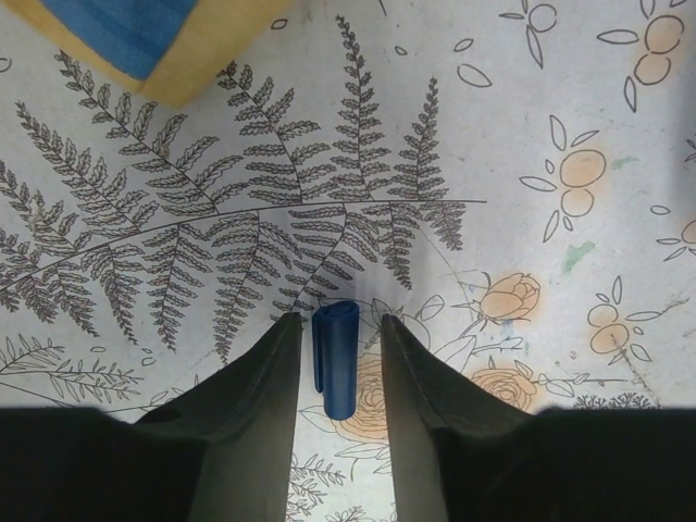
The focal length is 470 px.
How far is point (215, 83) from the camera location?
0.12 metres

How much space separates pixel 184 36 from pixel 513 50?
0.263ft

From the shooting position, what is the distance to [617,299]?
148 mm

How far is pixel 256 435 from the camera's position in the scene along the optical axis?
79 millimetres

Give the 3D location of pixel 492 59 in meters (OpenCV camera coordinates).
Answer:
(0.037, -0.052, 0.119)

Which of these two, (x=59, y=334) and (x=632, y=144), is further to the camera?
(x=59, y=334)

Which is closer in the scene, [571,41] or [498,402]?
[498,402]

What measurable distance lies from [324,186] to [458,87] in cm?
4.4

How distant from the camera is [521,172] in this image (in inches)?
5.16

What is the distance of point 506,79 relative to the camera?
0.12 meters

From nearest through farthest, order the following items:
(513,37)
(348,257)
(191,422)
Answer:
(191,422) → (513,37) → (348,257)

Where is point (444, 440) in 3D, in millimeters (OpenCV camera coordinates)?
(13, 24, 61)

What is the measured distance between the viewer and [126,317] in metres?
0.15

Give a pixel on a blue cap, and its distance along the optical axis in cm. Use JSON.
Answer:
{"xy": [335, 370], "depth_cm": 14.6}

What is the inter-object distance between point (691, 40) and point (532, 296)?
0.08 m

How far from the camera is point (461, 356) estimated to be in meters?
0.16

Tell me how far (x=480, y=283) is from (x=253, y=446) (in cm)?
9.2

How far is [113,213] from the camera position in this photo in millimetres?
136
